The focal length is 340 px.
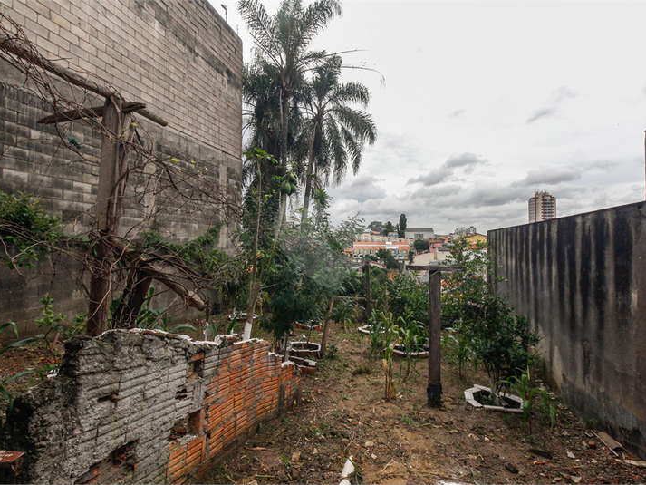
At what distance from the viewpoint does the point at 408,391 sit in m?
4.75

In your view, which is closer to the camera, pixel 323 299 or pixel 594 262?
pixel 594 262

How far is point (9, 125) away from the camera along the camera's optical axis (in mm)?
4222

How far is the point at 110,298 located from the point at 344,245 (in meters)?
3.32

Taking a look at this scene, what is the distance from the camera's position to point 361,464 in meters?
3.04

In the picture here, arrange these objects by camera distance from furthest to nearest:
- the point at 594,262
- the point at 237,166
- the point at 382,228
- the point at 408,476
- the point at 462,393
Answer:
1. the point at 382,228
2. the point at 237,166
3. the point at 462,393
4. the point at 594,262
5. the point at 408,476

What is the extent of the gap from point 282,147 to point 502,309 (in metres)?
9.33

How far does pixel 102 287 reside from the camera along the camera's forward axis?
249 cm

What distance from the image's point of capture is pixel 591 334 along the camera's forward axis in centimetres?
349

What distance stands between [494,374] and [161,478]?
13.5 feet

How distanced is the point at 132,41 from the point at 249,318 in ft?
17.8

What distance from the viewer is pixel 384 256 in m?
21.8

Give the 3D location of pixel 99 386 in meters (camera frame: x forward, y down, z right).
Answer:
(1.91, 0.81, -1.25)

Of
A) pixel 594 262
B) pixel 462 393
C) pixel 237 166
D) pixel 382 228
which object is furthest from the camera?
pixel 382 228

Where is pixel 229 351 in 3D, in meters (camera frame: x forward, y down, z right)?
(2.99, 0.96, -0.82)

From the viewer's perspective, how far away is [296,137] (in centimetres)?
1306

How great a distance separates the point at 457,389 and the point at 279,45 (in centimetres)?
1073

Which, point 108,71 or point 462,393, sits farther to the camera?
point 108,71

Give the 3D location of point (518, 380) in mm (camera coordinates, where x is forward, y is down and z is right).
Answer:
(3950, 1636, 2327)

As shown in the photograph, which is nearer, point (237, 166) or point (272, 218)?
point (272, 218)

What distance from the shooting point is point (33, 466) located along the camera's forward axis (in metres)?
1.65

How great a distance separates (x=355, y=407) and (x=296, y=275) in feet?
6.01

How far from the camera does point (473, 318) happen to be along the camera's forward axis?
5.00m
